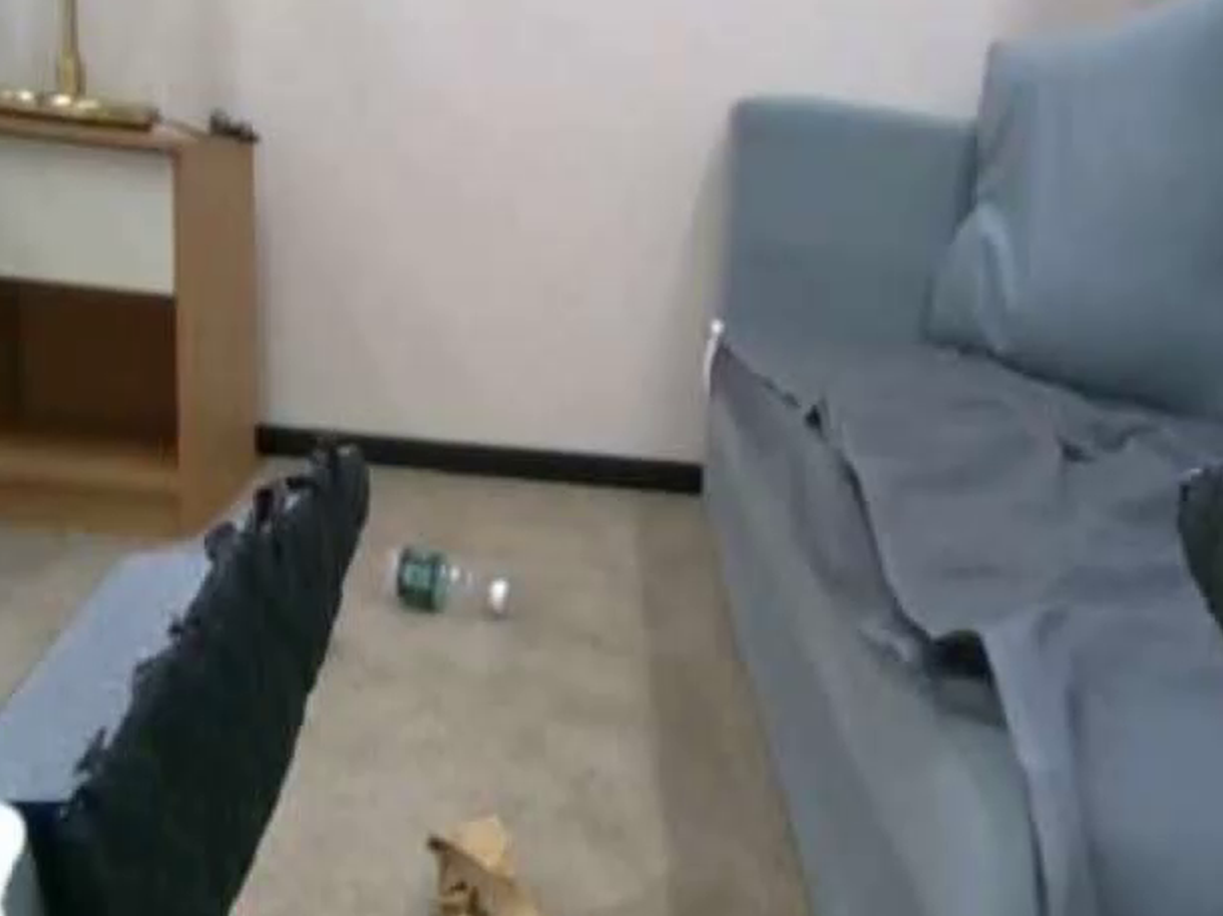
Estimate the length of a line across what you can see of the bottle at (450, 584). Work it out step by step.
Physical size ≈ 16.8 cm
Edges: (387, 572), (508, 596)
Apparent size = √((508 - 387)² + (596 - 572)²) = 123 px
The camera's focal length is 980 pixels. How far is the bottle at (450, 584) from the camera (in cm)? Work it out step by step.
Depth = focal length × physical size / apparent size = 980 × 16.8 / 123 = 133.9 cm
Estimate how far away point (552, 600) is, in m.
1.443
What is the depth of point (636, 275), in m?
1.845
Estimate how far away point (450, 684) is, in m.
1.200
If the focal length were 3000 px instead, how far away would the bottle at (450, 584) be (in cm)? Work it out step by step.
Depth = focal length × physical size / apparent size = 3000 × 16.8 / 123 = 409.8 cm
